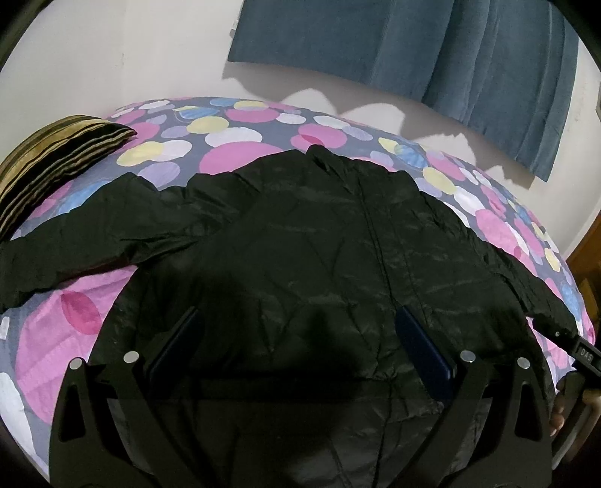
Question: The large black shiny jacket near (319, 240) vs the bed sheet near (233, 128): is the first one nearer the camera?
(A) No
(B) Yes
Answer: B

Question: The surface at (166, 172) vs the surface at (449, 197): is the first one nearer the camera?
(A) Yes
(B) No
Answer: A

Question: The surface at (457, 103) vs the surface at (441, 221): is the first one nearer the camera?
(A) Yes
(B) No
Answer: B

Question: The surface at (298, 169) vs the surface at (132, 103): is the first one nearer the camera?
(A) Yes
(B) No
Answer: A

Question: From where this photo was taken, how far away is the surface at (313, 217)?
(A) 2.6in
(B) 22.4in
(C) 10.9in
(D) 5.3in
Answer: C

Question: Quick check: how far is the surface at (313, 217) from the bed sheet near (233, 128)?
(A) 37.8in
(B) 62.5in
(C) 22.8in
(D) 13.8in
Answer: D

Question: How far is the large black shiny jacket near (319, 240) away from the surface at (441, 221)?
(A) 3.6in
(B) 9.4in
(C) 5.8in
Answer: B

